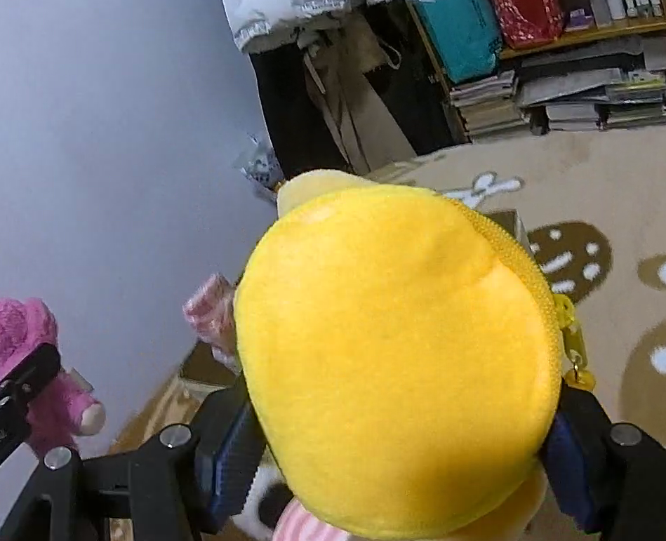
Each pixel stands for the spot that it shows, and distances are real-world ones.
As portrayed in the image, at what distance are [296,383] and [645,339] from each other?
280mm

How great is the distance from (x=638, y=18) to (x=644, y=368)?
104.6cm

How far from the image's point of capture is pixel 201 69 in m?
1.242

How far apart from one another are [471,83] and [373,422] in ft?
3.925

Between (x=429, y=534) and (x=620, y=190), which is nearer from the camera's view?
(x=429, y=534)

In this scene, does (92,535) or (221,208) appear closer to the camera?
(92,535)

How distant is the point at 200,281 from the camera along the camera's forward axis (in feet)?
4.361

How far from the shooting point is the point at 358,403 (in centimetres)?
8.3

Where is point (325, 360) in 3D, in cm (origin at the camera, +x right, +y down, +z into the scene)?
(-0.2, 1.8, 8.6)

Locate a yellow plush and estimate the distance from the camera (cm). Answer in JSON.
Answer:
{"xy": [396, 369], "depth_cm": 8.3}

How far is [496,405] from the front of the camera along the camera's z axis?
0.261 ft

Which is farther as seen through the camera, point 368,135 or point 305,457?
point 368,135

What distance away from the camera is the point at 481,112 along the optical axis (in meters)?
1.120

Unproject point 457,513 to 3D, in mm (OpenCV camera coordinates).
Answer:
(24, 52, 79)

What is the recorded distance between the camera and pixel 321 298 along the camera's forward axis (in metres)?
0.089

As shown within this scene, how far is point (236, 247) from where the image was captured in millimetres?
1406

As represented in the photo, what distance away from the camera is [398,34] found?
1.209 m

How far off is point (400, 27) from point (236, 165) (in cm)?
68.1
